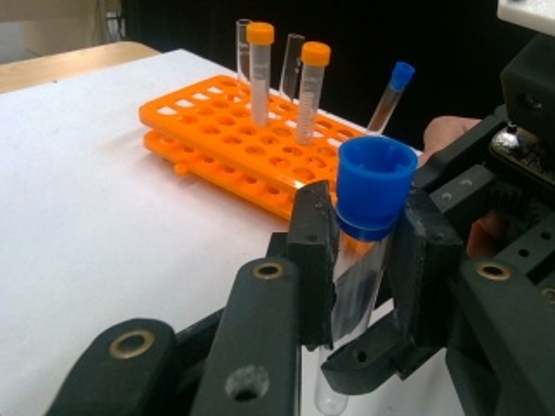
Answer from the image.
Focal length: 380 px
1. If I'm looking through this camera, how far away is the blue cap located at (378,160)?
Maybe 9.3 cm.
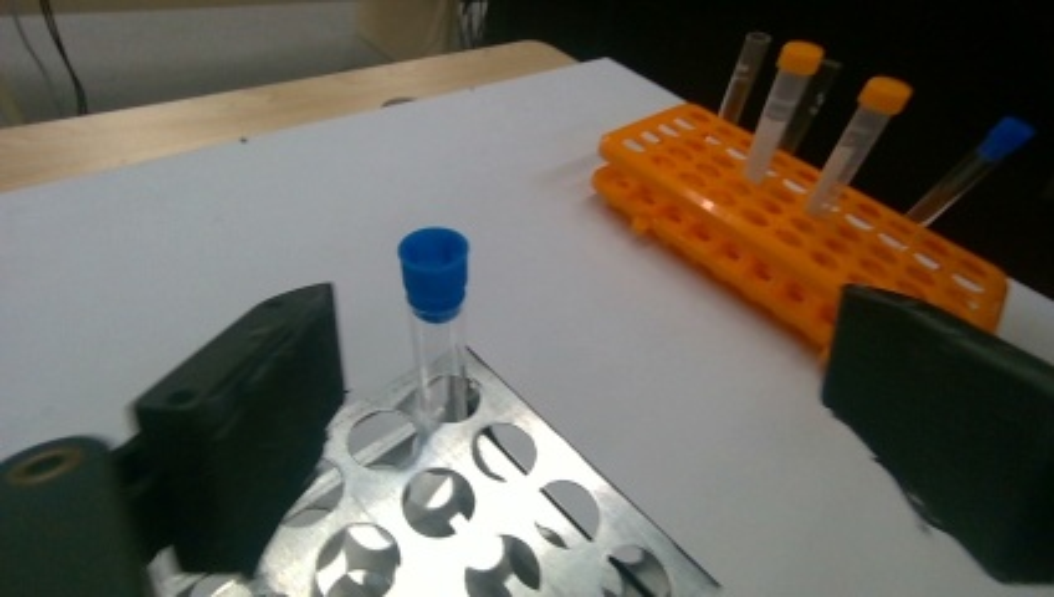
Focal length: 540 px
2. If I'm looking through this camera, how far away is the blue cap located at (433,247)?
Maybe 12.9 cm.
